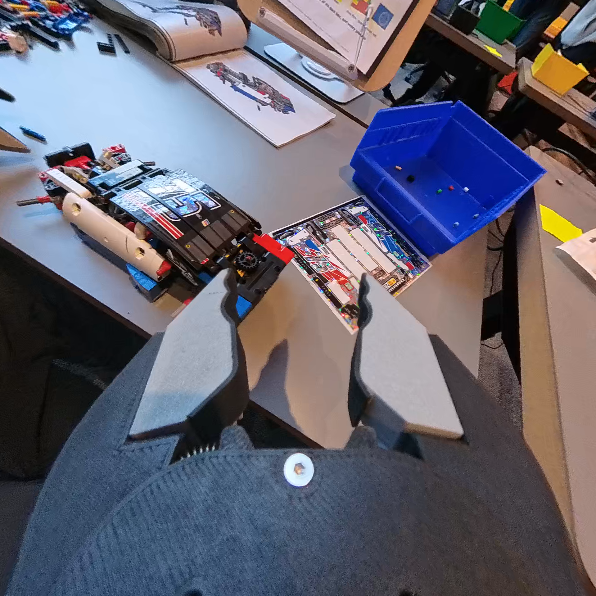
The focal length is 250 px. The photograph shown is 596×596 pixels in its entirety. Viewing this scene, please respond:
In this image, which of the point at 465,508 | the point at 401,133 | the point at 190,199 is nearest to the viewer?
the point at 465,508

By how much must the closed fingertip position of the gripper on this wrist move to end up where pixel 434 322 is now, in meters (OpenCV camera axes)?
(0.181, 0.047, 0.177)

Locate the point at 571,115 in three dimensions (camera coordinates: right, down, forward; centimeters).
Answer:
(128.3, -86.0, 117.5)

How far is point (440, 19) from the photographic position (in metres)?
1.178

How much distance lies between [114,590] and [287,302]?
244 millimetres

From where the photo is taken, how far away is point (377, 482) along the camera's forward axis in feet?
0.157

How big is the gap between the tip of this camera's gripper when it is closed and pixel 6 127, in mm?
380

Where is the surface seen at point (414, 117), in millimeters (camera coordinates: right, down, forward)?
(194, -301, 417)

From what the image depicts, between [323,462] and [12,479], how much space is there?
435mm

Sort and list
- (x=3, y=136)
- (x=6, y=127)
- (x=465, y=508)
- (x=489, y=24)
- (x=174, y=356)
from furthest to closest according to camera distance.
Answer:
(x=489, y=24) > (x=6, y=127) > (x=3, y=136) > (x=174, y=356) > (x=465, y=508)

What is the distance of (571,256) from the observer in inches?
13.13

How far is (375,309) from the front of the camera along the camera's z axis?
4.06 inches

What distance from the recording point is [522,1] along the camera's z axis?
1.747m

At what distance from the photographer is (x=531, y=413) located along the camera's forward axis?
23.3 centimetres

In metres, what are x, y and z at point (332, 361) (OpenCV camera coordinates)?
(0.036, 0.066, 0.260)

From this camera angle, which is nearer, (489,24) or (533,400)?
(533,400)

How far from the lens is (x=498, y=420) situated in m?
0.063

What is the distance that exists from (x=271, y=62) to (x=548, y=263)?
2.121 ft

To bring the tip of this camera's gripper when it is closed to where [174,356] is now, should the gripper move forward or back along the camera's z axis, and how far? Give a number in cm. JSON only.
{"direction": "back", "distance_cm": 7.3}

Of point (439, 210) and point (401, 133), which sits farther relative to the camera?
point (439, 210)

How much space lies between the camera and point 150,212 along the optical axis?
7.69 inches

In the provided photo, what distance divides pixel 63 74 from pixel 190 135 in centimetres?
17.6

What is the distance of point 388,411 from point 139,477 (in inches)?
2.30

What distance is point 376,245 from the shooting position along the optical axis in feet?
1.206

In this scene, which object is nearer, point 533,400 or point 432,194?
point 533,400

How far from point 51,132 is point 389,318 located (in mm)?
420

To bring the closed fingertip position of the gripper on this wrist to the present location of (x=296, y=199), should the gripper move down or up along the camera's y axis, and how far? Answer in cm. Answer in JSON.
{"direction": "up", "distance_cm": 12.9}
